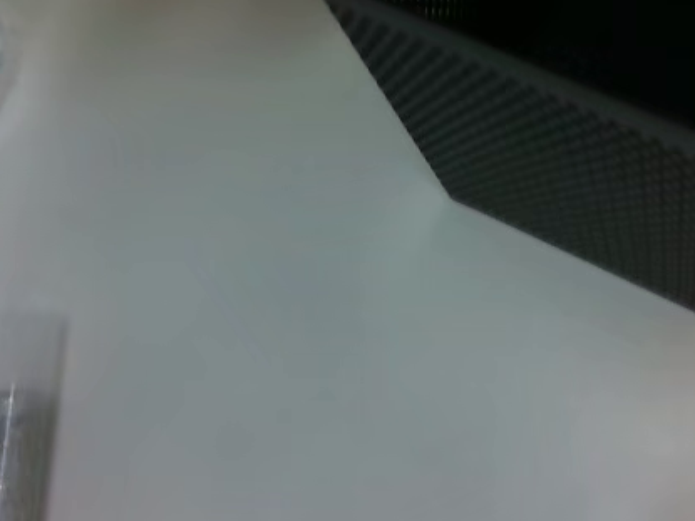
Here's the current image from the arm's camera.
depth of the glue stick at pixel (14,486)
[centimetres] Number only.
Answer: 25.7
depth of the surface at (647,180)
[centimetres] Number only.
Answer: 15.8
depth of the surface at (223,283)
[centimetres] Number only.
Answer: 26.3
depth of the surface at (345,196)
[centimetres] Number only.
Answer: 25.8
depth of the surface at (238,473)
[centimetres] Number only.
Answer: 24.8
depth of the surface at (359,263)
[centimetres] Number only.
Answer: 25.3
